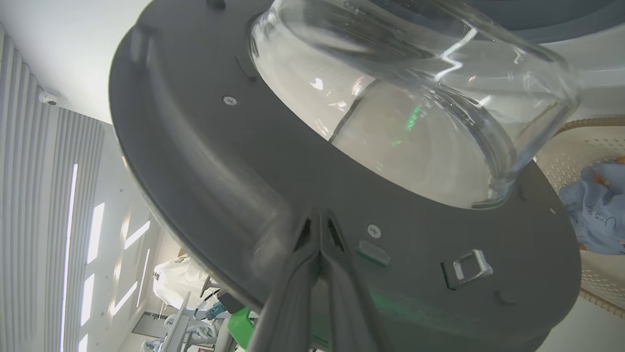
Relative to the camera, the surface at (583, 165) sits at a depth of 39.7 centimeters.
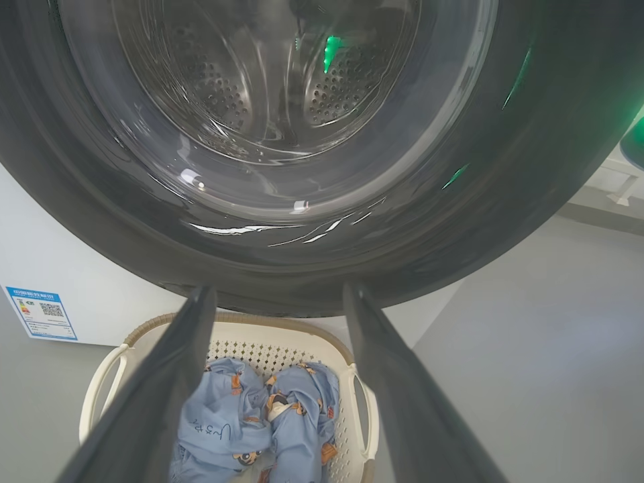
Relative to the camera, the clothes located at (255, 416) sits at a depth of 40.4 centimeters.
